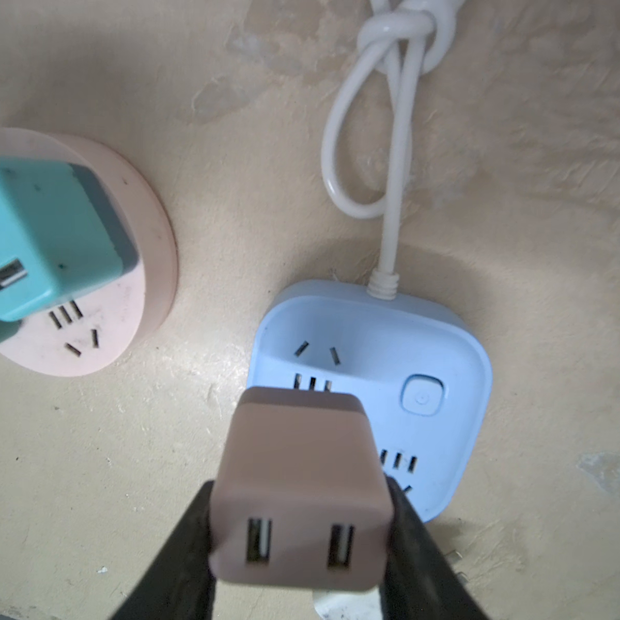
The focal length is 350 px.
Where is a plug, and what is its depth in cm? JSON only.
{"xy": [297, 471], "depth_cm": 7.9}
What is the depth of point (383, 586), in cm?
8.3
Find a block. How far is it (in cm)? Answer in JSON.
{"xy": [424, 332], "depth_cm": 13.3}
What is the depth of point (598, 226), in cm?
14.1
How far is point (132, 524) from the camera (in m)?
0.229
